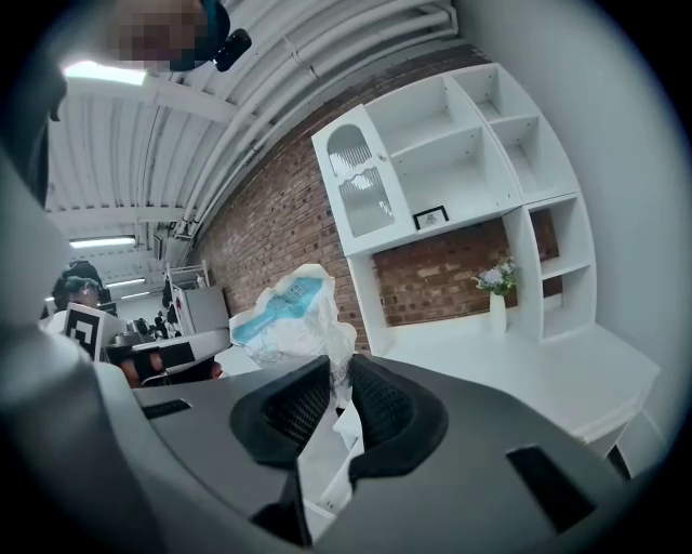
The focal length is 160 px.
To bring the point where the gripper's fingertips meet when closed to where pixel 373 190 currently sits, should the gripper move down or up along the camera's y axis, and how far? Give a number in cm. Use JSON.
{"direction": "up", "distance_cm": 37.3}

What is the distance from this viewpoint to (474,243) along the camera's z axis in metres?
0.675

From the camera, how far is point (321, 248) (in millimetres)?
1124

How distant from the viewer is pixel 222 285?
2039 millimetres

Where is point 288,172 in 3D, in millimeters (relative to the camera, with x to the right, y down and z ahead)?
(-461, -838, 1193)

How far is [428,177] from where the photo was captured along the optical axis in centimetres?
67.8

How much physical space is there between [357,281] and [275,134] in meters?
1.518

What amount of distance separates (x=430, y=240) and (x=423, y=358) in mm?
570

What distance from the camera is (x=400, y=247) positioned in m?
0.858

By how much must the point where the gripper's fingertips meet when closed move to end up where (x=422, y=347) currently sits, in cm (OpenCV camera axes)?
(37.9, 30.0, 58.4)

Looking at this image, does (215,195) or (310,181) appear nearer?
(310,181)

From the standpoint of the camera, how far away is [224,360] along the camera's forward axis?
3.703 feet

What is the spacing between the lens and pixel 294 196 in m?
1.187

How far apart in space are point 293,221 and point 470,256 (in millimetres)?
1200

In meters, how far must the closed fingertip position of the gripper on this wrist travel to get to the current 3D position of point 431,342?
0.798

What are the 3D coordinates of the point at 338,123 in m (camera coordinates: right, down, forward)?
(-0.021, -0.695, 0.601)

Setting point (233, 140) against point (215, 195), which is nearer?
point (233, 140)

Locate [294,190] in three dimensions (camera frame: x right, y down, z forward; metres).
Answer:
(-0.386, -0.651, 1.180)

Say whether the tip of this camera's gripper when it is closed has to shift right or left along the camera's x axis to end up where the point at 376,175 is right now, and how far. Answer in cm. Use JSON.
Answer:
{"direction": "right", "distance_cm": 13.6}

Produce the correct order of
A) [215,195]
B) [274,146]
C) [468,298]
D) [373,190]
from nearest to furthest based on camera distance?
1. [373,190]
2. [468,298]
3. [274,146]
4. [215,195]

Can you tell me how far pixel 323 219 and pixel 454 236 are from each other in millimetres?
807

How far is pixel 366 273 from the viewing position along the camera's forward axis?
810mm

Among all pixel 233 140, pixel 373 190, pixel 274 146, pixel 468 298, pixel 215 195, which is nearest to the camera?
pixel 373 190

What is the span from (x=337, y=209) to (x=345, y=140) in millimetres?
334

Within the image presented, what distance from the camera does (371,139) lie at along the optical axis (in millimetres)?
546

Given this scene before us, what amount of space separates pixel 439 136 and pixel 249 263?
1.821 meters

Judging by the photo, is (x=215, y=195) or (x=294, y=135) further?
(x=215, y=195)
